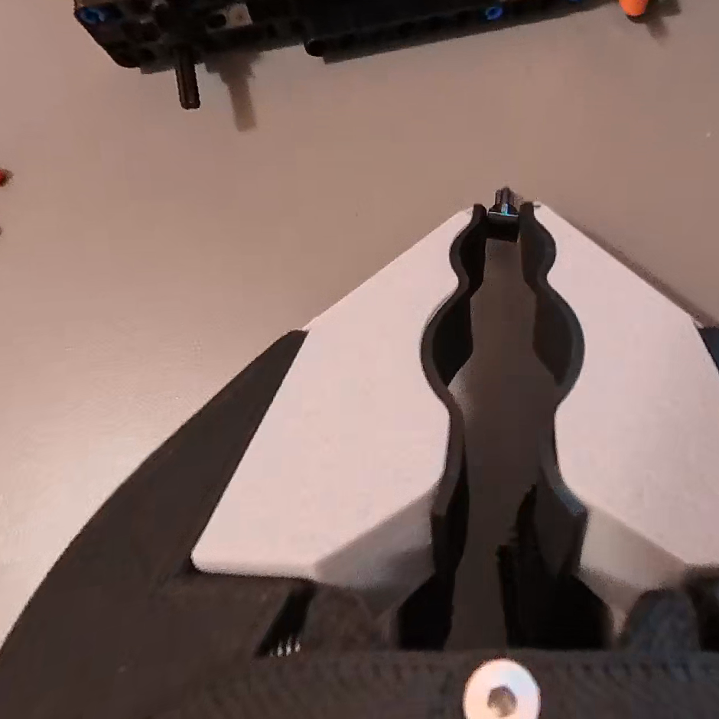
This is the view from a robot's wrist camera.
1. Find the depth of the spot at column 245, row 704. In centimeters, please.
Approx. 5.7 centimeters.
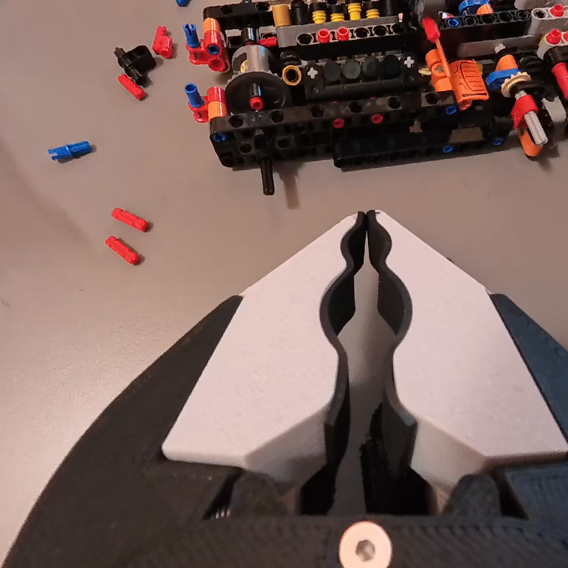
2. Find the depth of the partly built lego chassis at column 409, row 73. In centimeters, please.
Approx. 16.3 centimeters.
